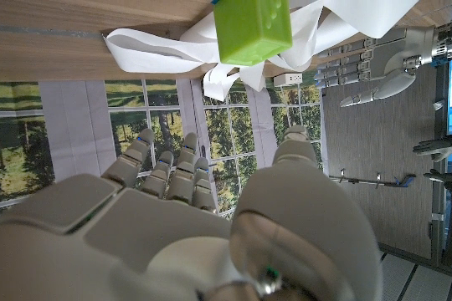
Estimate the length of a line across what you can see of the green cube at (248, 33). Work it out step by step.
Real size ≈ 7.5 cm
Edges: (217, 33), (290, 33)
Size in the image = 290 - 217 = 73 px
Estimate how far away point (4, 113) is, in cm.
45.0
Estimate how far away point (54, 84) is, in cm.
49.6
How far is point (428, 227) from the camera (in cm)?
153.9
